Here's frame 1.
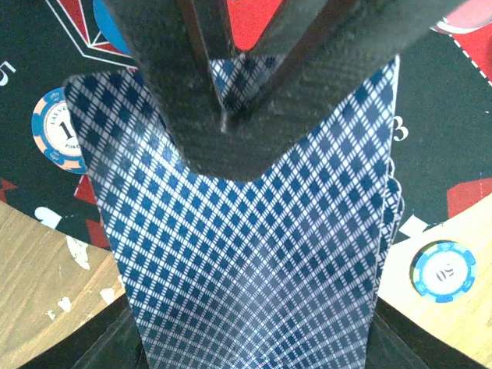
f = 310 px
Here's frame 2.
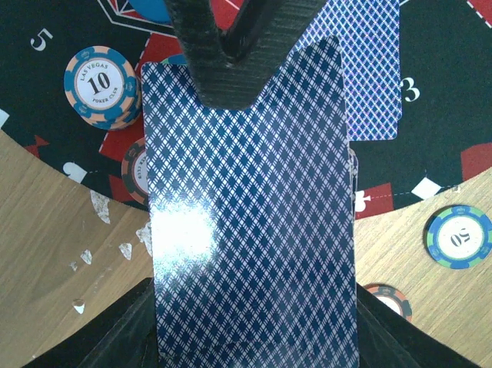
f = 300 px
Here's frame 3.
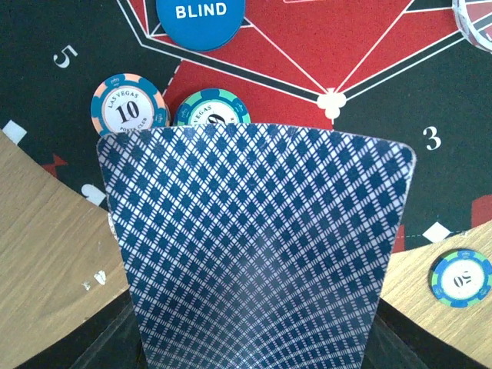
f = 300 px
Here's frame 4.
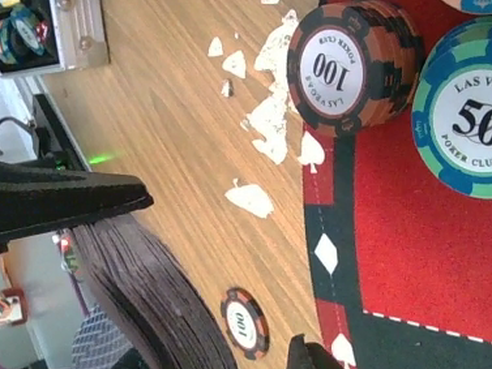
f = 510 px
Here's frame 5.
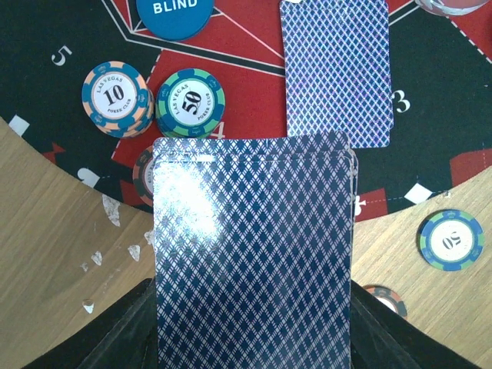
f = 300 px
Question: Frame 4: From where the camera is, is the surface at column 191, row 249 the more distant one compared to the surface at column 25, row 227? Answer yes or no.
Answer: Yes.

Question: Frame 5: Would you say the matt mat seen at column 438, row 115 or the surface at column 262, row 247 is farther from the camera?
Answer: The matt mat seen at column 438, row 115.

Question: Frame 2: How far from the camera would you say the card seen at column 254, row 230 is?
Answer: 0.078 m.

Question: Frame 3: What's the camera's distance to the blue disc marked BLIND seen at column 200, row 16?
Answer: 0.163 m.

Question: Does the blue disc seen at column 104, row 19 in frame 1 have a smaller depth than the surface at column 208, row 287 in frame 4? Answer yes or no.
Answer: Yes.

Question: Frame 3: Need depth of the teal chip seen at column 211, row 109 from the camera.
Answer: 0.162 m.

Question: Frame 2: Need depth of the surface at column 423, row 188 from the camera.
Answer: 0.179 m.

